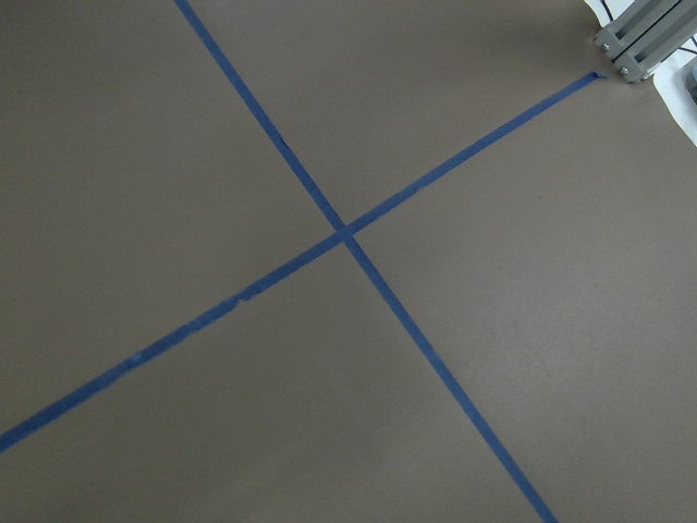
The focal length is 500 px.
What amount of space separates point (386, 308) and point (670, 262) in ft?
0.985

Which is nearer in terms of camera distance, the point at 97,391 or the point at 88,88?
the point at 97,391

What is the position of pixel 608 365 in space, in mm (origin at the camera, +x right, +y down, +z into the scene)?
(229, 94, 445)

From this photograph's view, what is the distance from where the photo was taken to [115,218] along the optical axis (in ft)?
1.251

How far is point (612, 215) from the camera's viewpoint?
19.45 inches

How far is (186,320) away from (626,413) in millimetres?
377

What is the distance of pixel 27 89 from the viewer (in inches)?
15.49

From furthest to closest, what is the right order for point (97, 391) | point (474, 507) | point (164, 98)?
1. point (164, 98)
2. point (474, 507)
3. point (97, 391)

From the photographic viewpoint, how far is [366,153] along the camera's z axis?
0.449 metres

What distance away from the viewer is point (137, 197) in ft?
1.278

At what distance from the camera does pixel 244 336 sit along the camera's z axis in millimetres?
379

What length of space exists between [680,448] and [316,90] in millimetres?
451

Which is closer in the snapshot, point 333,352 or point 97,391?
point 97,391

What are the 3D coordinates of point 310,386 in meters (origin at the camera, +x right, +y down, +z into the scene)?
(-0.029, 0.095, 0.380)

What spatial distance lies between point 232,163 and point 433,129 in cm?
19.0

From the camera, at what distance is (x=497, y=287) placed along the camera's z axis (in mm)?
442

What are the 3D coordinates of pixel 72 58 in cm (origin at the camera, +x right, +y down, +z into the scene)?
(-22.6, -16.4, 41.0)

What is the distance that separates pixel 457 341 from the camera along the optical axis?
0.418 meters

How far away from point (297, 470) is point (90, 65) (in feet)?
1.178

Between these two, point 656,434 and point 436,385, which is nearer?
point 436,385

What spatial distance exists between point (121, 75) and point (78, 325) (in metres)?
0.207

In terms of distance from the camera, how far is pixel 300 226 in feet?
1.359

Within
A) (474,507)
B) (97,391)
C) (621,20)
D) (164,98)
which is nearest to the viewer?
(97,391)
